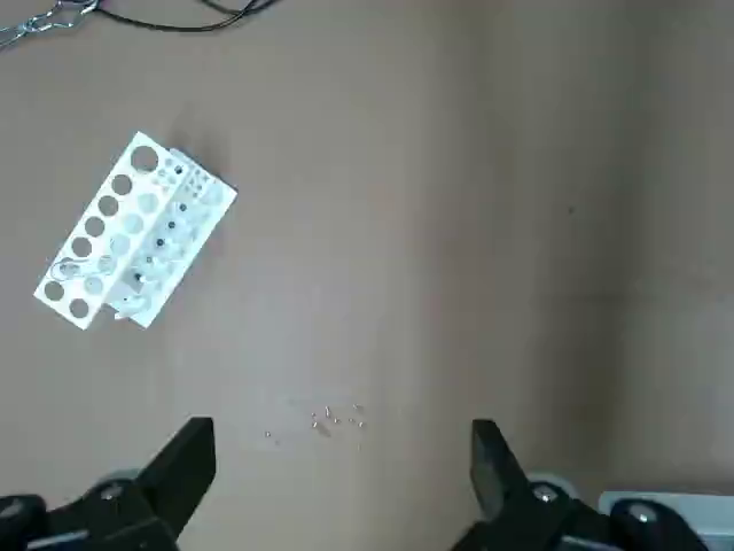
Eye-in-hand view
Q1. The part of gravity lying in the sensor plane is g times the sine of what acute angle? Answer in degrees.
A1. 6

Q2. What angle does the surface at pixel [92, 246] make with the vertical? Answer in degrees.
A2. 85

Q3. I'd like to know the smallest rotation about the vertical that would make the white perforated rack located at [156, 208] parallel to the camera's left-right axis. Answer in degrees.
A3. 55

